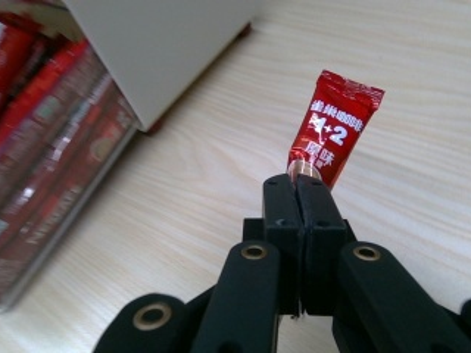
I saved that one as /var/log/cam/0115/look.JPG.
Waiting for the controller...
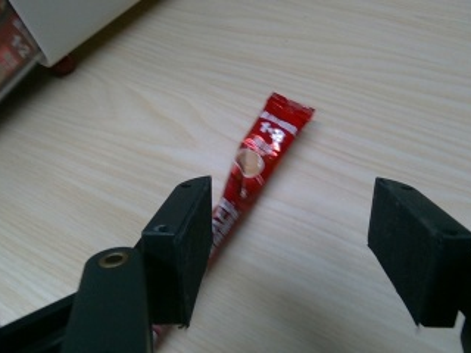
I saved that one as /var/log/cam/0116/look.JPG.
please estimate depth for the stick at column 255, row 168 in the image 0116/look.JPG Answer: Looks like 6.1 inches.
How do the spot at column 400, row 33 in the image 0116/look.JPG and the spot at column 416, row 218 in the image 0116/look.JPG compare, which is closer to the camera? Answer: The spot at column 416, row 218 in the image 0116/look.JPG, I think.
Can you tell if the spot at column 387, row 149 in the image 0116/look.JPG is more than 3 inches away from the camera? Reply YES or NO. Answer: YES
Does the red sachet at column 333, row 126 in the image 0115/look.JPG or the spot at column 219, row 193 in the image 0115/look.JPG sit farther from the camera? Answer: The spot at column 219, row 193 in the image 0115/look.JPG, I'd say.
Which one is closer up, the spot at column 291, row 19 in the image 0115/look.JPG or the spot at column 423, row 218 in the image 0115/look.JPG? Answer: The spot at column 423, row 218 in the image 0115/look.JPG is nearer.
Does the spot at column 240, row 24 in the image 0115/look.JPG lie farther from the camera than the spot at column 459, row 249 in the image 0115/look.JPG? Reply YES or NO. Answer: YES
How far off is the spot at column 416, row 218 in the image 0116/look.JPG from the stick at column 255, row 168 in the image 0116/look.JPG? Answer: Straight line: 3.5 inches.
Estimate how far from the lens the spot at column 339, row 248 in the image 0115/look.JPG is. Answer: I'd say 2.9 inches.
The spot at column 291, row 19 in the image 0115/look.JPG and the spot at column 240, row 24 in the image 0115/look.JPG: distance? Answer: It's about 2.4 inches.
